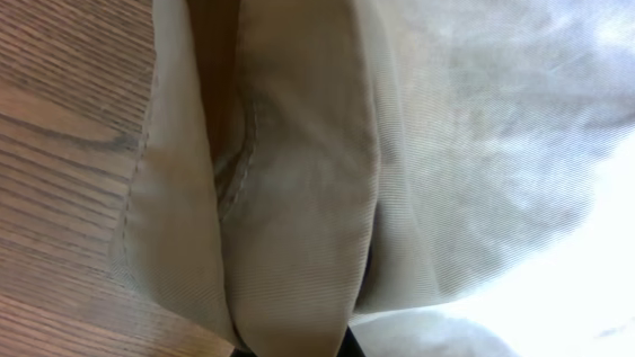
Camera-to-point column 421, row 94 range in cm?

14.9 centimetres.

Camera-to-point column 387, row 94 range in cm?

14.4 centimetres.

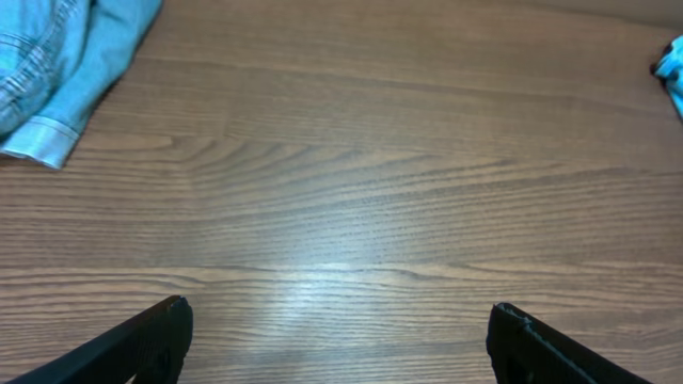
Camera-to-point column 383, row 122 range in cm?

38.6 centimetres.

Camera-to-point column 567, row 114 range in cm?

45.1 centimetres.

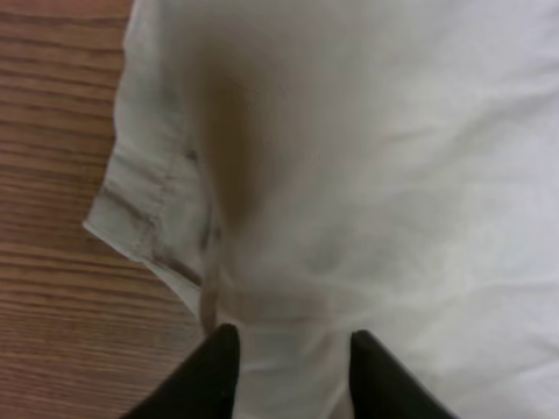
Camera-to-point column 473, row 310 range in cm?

18.8 centimetres.

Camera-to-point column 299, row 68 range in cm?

16.2 centimetres.

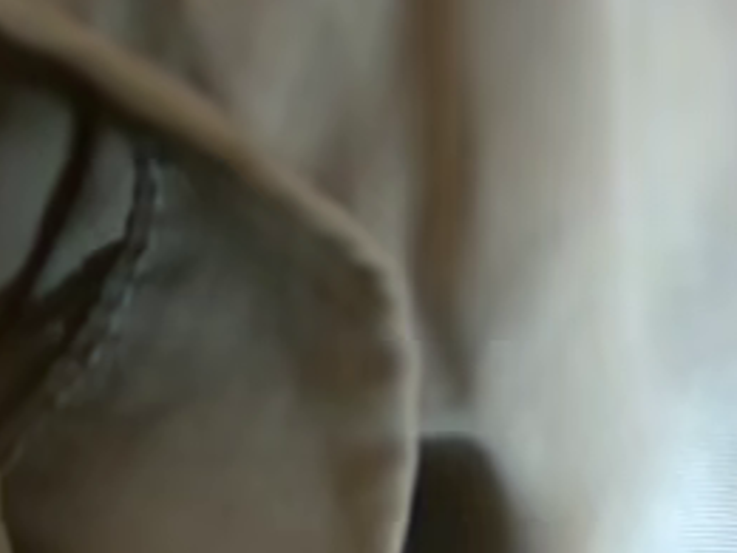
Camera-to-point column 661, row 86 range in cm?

10.8 centimetres.

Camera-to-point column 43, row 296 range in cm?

10.1 centimetres.

